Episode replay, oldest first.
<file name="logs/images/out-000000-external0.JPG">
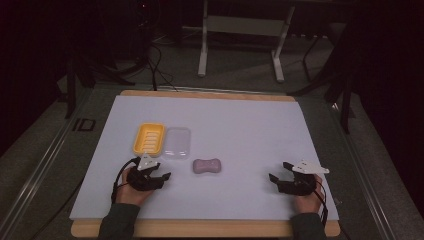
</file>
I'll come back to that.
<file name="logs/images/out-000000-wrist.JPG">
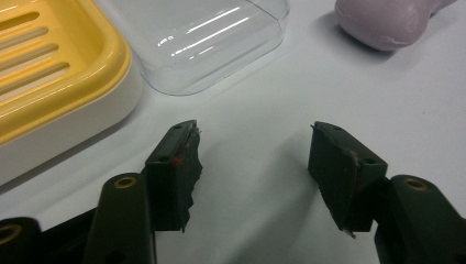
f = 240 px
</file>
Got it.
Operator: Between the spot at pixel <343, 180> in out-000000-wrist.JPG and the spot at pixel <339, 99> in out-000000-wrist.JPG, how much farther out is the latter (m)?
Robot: 0.06 meters
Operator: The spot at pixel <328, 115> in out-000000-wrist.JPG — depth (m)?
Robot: 0.12 meters
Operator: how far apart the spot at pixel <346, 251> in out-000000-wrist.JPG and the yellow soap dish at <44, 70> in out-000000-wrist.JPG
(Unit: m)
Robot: 0.16 meters
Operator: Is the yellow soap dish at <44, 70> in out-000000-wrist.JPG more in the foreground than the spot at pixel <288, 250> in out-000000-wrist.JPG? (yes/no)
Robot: No
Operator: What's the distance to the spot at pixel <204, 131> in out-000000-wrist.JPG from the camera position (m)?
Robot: 0.12 meters
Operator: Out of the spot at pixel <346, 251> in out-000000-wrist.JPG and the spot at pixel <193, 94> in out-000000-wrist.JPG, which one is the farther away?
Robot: The spot at pixel <193, 94> in out-000000-wrist.JPG
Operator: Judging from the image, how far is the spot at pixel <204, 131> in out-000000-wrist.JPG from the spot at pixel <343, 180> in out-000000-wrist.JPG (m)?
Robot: 0.07 meters
